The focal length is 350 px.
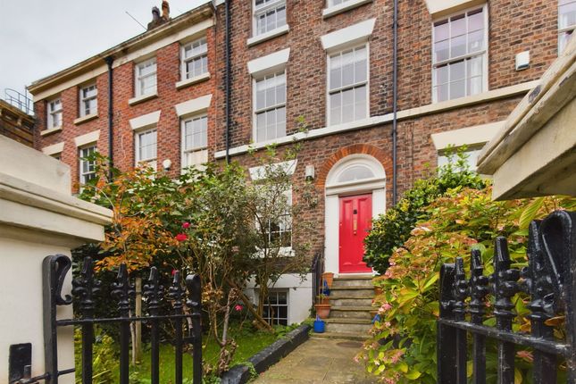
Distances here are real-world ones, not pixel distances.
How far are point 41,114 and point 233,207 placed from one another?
12579 mm

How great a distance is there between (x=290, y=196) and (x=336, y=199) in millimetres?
1095

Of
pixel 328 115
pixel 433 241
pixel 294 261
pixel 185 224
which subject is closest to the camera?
pixel 433 241

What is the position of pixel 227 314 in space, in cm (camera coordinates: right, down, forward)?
(-77, 156, 442)

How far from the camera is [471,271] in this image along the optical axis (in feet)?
3.61

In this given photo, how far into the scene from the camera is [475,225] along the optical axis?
8.41ft

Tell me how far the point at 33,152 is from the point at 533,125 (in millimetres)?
1552

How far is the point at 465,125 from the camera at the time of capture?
6.99 m

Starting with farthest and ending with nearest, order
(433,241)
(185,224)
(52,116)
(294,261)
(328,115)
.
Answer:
(52,116), (328,115), (294,261), (185,224), (433,241)

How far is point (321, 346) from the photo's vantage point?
573cm

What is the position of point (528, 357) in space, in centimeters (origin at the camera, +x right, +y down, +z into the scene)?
(92, 63, 133)

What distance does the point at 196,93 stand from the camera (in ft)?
34.2

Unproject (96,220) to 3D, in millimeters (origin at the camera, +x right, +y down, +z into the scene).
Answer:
(-798, 117, 1452)

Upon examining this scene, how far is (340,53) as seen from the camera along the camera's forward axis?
337 inches

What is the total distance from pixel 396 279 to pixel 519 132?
2.00 m

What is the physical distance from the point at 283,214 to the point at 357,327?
2.47 meters

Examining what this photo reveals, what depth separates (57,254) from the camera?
124 centimetres

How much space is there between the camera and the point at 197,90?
10.4m

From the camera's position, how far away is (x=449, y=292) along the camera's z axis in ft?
4.77

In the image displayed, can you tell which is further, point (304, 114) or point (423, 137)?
point (304, 114)

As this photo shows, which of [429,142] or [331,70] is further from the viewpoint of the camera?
[331,70]

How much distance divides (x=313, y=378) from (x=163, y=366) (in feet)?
6.87

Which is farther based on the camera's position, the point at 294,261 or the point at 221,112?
the point at 221,112
